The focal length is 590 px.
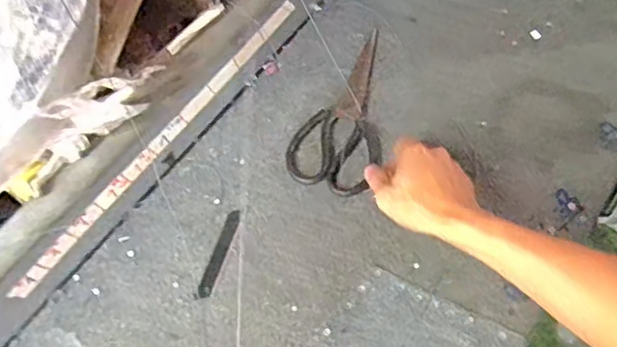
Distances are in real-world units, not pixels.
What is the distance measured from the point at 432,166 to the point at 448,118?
139 millimetres

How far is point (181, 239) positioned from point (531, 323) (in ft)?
1.22

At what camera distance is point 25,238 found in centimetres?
58.7

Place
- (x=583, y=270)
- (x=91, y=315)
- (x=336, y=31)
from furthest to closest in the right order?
(x=336, y=31)
(x=91, y=315)
(x=583, y=270)

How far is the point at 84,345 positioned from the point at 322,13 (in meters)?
0.46

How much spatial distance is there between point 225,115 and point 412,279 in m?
0.30

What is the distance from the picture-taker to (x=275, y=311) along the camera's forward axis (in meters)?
0.60

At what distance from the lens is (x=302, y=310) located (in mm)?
592

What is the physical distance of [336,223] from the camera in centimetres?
62.8

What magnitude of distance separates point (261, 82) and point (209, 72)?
0.258 feet

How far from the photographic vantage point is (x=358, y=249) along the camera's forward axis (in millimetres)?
611

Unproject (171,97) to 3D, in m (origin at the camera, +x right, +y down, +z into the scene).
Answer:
(-0.143, -0.081, 0.644)

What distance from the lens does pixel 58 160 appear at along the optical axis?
608mm

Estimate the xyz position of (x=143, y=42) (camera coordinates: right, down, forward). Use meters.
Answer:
(-0.187, -0.151, 0.703)

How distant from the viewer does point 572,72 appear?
2.181 ft

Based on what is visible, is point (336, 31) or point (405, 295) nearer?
point (405, 295)

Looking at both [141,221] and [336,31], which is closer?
[141,221]

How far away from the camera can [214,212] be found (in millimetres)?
660

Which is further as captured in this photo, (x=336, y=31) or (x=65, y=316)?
(x=336, y=31)

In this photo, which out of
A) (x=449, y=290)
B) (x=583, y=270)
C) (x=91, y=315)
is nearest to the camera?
(x=583, y=270)

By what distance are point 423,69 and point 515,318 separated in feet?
1.04

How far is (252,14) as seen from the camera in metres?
0.69

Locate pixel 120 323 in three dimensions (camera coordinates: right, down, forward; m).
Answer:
(-0.187, 0.151, 0.621)
